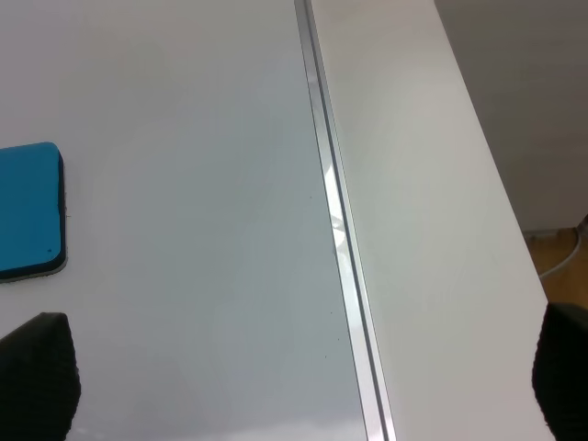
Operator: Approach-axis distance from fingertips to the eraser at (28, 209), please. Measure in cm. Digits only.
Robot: 28.3
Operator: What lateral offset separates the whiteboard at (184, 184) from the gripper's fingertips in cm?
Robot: left: 8.9
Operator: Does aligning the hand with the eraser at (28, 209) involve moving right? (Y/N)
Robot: N
